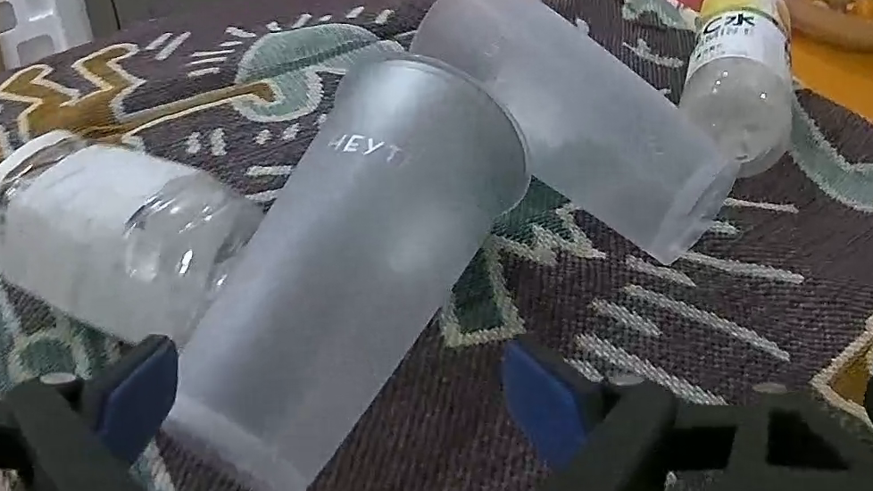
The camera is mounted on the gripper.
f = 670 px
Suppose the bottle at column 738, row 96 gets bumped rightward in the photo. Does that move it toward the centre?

No.

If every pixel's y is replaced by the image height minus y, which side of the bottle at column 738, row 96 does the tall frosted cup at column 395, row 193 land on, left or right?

Left.

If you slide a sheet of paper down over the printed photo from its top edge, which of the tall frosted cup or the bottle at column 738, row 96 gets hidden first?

The bottle.

